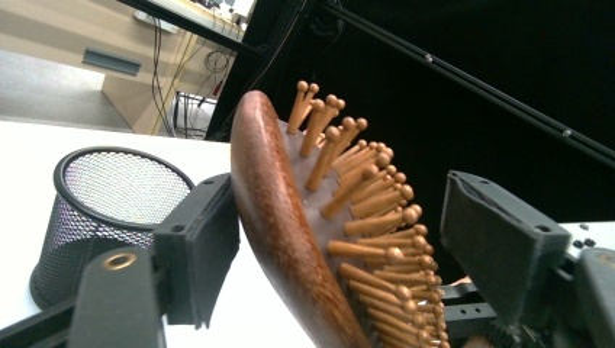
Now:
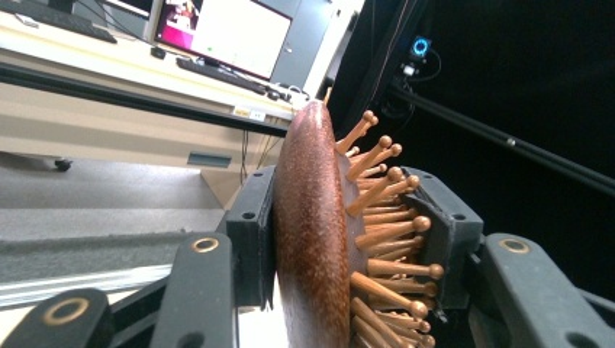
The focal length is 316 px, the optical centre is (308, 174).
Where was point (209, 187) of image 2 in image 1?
[113, 105]
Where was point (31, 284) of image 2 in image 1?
out of view
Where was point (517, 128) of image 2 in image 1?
[435, 45]
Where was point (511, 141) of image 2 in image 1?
[428, 58]
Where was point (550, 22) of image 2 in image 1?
out of view
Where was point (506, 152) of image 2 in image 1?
[425, 69]
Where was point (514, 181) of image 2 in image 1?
[427, 98]
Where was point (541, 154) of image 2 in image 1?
[453, 70]
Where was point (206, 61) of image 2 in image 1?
out of view
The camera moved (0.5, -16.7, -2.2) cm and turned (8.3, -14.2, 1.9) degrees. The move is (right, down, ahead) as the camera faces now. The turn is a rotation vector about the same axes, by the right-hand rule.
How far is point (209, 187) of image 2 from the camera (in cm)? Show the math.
Match in image 1: (113, 105)
Lens distortion: small
With the camera's turn undone = (113, 105) rotated by (-8.3, 14.2, -1.9) degrees = (210, 161)
Disparity in y = 161 − 187 = -26 px
Pixels from centre = 161 − 174 = -13 px
Depth = (focal length × move down − pixels from centre × move ahead) / disparity = (316 × (-16.7) − (-13) × (-2.2)) / (-26) = (-5277.2 − 28.6) / (-26) = -5305.8 / (-26) = 204.1 cm
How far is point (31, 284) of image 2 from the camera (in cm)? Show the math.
Match in image 1: out of view, so can't triangulate
Depth ≈ 101.6 cm
